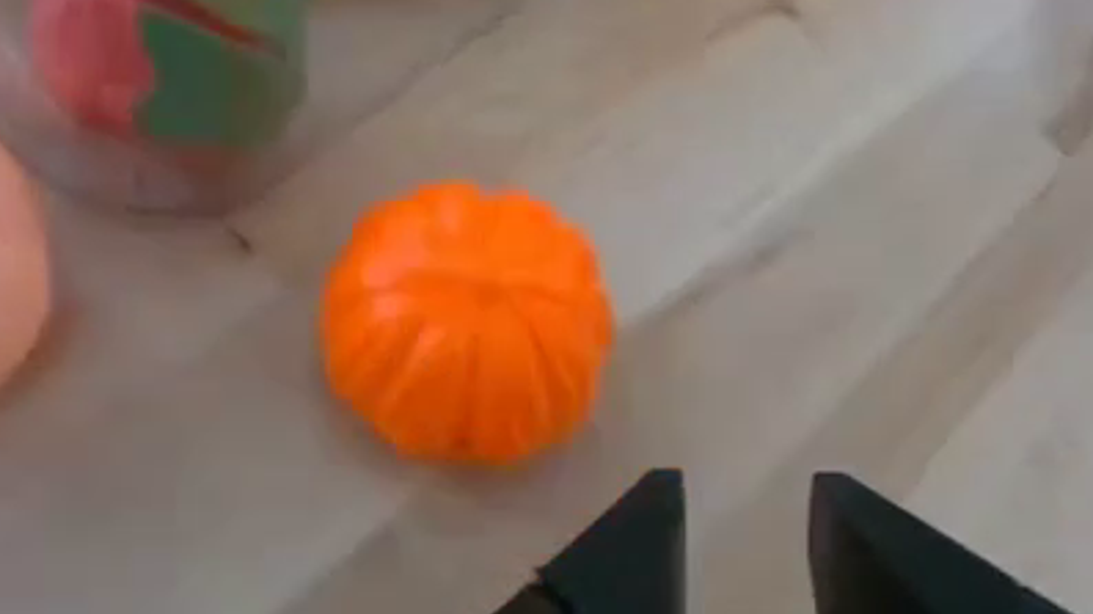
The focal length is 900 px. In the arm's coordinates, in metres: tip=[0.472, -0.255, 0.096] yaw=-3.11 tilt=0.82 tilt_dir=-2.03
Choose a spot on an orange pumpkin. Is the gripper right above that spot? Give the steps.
Orange pumpkin: pixel (466, 318)
Spot straight below the gripper: (543, 571)
Error right in the image: about -0.027 m
Error up in the image: about 0.036 m
Image right, in the arm's axes = (cos(yaw), sin(yaw)) = (cos(-3.11), sin(-3.11)) = (-1.000, -0.032)
Image up, in the arm's axes = (-sin(yaw), cos(yaw)) = (0.032, -1.000)
Move = error right * image right + error up * image up = -0.027 * (-1.000, -0.032) + 0.036 * (0.032, -1.000) = (0.028, -0.035) m
New position = tip + move = (0.472, -0.255) + (0.028, -0.035) = (0.500, -0.290) m
Distance to move = sqrt(0.028^2 + (-0.035)^2) = 0.045 m
Lined up (within 0.02 m)? 0.045 >= 0.02, so no
